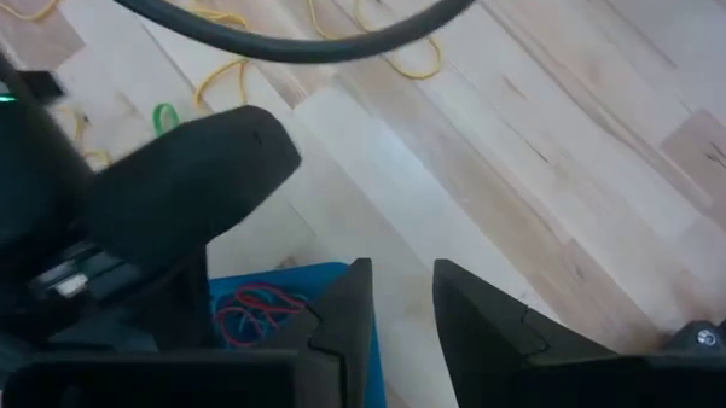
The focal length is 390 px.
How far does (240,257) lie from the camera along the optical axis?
0.883 feet

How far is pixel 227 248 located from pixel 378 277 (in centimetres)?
10.6

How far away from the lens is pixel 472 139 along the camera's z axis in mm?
273

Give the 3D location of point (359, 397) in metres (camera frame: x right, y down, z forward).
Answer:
(-0.001, 0.040, 0.080)

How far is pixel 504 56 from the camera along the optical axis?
28.1cm

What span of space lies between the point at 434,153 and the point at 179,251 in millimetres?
202

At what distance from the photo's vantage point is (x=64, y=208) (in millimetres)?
116

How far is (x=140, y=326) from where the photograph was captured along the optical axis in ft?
0.420

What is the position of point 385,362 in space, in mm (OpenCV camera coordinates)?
(15, 103, 254)

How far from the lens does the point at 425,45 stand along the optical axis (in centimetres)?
28.6

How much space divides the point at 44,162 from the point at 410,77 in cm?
22.4

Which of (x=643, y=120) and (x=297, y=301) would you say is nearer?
(x=297, y=301)

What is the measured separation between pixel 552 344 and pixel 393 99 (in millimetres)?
240

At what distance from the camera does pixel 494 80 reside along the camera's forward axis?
10.98 inches

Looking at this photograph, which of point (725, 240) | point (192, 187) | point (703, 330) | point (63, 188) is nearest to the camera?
point (192, 187)

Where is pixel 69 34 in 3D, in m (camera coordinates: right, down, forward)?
(-0.225, -0.130, 0.302)

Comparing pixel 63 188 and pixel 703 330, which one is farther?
pixel 703 330

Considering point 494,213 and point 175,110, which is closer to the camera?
point 494,213

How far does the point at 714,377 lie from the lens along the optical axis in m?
0.035

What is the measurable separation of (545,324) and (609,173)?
243 millimetres

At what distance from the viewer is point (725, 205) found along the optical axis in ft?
0.845

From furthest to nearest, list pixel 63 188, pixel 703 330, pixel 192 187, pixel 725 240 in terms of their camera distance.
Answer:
pixel 725 240, pixel 703 330, pixel 63 188, pixel 192 187

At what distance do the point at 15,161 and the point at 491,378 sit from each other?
0.448ft
